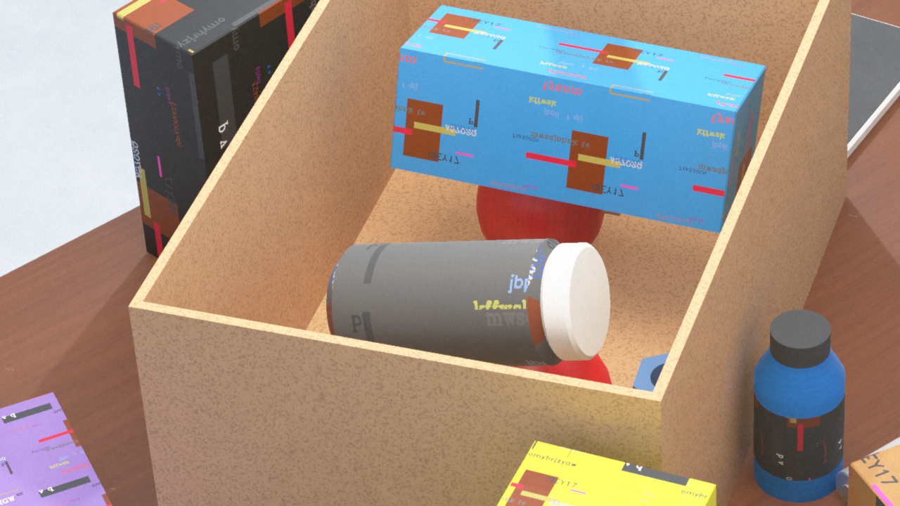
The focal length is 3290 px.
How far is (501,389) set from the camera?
1.507m

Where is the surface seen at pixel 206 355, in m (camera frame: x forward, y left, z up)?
(1.556, 0.115, -0.049)

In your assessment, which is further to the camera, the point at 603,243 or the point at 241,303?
the point at 603,243

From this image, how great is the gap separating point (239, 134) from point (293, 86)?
6.6 cm

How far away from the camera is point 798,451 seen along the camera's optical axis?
64.86 inches

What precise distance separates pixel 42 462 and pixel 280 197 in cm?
18.4

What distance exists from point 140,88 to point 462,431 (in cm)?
34.1

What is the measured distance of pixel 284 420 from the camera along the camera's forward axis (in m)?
1.566

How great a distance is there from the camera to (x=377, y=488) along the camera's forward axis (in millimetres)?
1574

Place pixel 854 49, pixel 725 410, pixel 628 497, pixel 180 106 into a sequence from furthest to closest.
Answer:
pixel 854 49
pixel 180 106
pixel 725 410
pixel 628 497

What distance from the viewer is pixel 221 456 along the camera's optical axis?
62.82 inches

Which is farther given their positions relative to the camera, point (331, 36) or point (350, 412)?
point (331, 36)

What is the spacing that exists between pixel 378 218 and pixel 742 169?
0.790 ft

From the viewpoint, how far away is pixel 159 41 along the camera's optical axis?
173.4 cm

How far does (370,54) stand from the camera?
1821 millimetres

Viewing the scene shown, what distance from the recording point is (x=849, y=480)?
5.247 feet

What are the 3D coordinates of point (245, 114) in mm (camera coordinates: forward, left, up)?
(1770, 110, 75)
